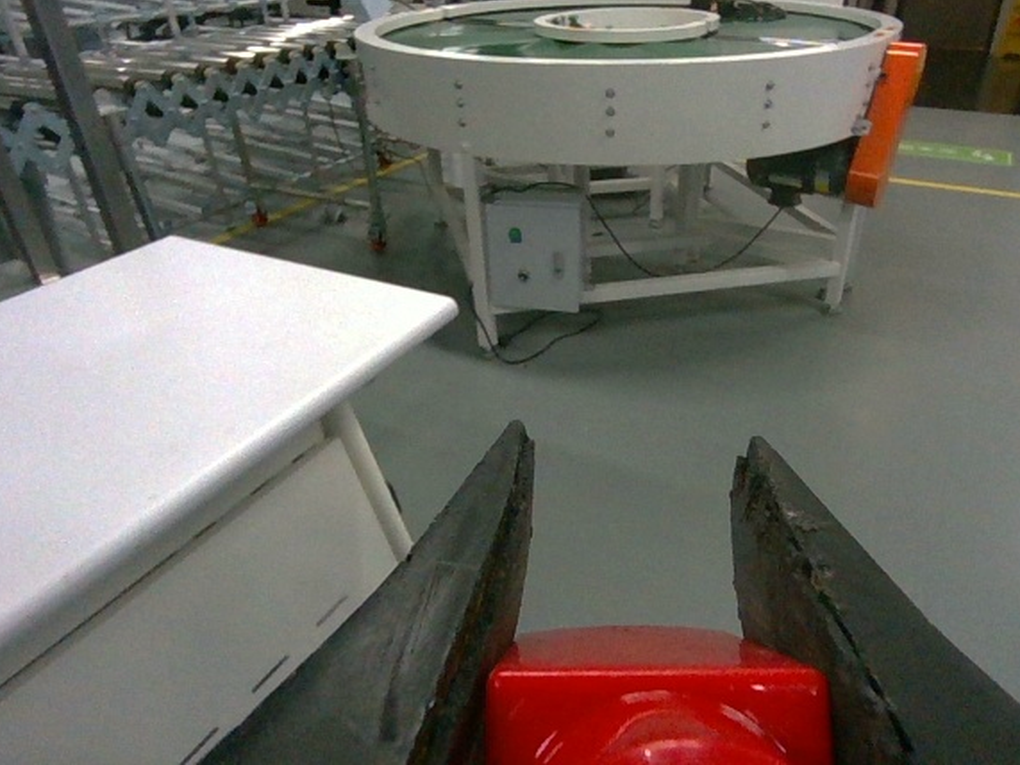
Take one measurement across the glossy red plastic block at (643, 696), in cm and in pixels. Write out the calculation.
True size ~ 3.1 cm
Opposite edges: (488, 696), (827, 696)
Apparent size = 827 - 488 = 339 px
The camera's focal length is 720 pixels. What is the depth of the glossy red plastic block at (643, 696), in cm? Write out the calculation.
Distance from the camera = focal length * true size / apparent size = 720 * 3.1 / 339 = 6.6 cm
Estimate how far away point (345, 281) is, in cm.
81.8
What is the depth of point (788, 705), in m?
0.065
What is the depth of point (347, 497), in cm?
83.4
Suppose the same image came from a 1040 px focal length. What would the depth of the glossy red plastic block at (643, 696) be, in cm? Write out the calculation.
Distance from the camera = focal length * true size / apparent size = 1040 * 3.1 / 339 = 9.5 cm
